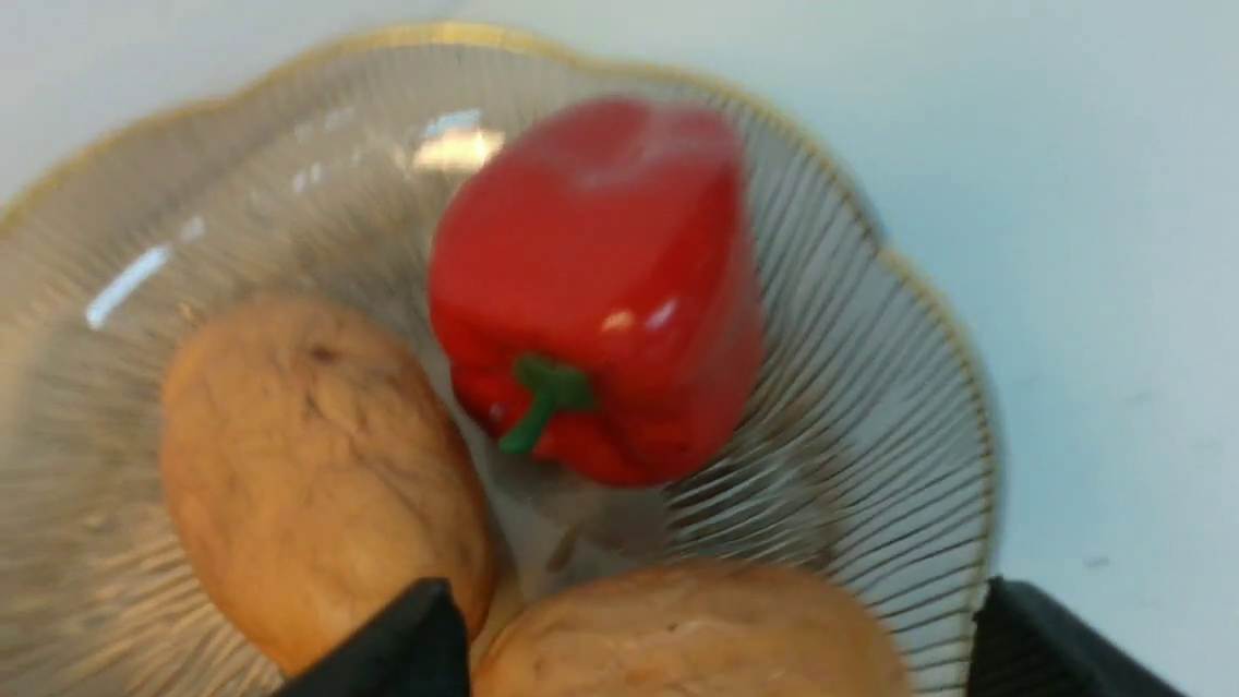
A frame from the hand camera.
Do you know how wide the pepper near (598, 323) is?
It's about 77 mm across.
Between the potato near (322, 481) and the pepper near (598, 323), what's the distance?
Looks like 63 mm.
